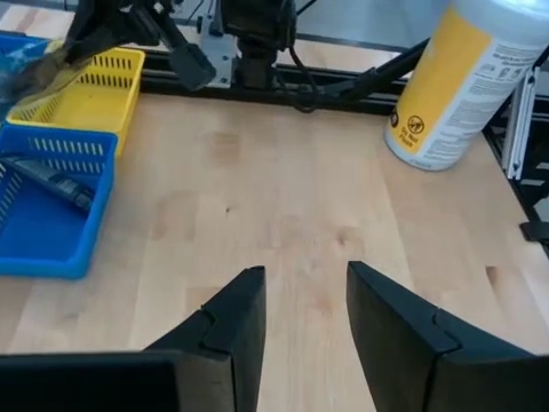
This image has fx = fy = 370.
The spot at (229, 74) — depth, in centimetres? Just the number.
51.7
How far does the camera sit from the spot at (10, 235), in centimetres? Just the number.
35.2
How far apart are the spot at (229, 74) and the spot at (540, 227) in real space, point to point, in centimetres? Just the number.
45.1
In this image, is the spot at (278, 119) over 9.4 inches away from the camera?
yes
